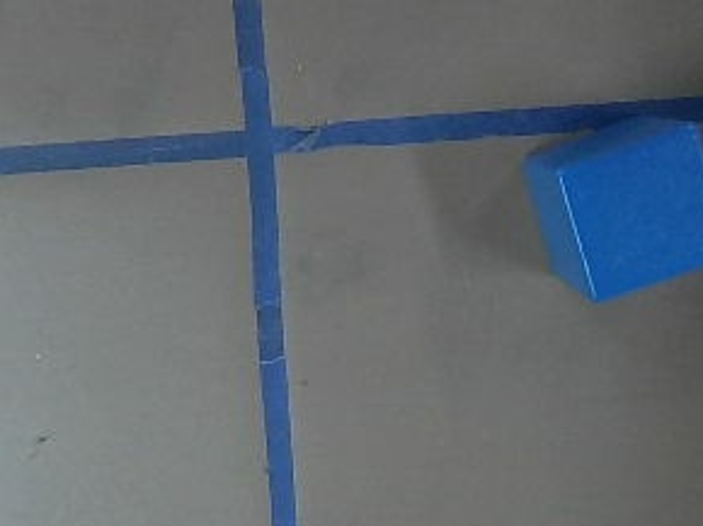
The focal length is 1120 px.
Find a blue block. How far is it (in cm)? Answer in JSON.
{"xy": [621, 197], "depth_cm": 37.7}
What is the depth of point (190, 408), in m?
0.442
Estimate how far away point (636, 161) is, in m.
0.374
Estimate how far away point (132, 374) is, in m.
0.437
